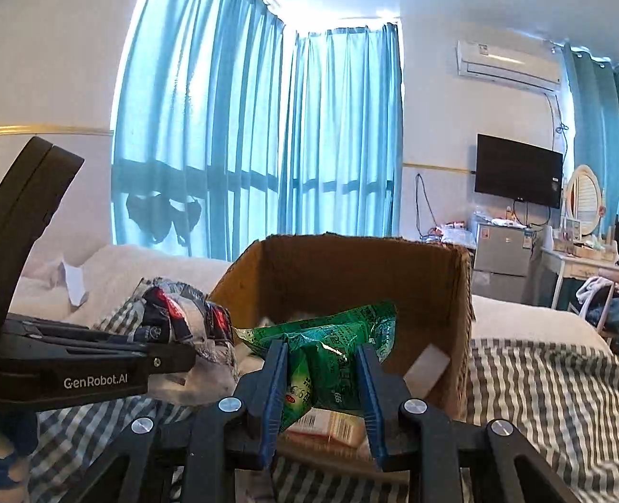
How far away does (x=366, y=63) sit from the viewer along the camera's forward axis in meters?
2.037

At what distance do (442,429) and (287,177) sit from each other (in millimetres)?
2382

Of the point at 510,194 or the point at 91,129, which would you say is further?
the point at 510,194

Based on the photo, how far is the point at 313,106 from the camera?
2.245 meters

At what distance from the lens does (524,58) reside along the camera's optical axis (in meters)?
1.393

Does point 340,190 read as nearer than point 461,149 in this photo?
No

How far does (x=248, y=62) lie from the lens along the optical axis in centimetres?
163.3

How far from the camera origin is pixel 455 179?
1.908m

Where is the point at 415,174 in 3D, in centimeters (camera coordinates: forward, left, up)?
(202.0, -76.9, 57.2)

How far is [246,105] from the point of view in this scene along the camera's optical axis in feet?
5.574

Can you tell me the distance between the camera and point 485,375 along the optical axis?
29.5cm

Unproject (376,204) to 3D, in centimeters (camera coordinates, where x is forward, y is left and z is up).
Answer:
(223.6, -51.5, 36.5)

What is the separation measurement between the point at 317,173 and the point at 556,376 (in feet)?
7.356

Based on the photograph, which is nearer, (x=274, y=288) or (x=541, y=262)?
(x=274, y=288)

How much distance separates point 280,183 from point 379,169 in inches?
31.03

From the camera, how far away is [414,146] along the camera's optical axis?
198.4 cm

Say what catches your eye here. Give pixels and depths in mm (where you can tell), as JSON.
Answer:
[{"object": "green foil packet", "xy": [330, 346], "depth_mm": 115}, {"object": "navy bag", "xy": [184, 318]}, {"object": "box", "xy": [361, 267], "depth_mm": 361}]

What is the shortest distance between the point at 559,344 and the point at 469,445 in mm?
400
